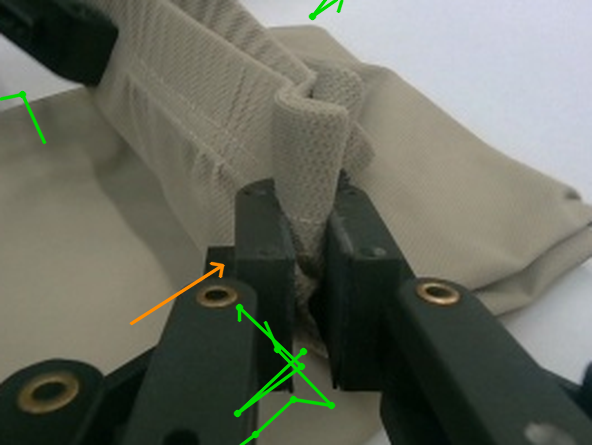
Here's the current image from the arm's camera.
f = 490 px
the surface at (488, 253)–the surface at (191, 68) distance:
4.4 inches.
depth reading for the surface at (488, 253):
6.6 inches.
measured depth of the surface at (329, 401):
5.1 inches.
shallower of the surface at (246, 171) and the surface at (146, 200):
The surface at (246, 171).
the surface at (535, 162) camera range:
8.4 inches.
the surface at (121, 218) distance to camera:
6.9 inches.
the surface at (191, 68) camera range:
5.1 inches.
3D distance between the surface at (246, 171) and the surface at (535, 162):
5.9 inches.
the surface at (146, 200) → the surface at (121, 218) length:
0.5 inches.
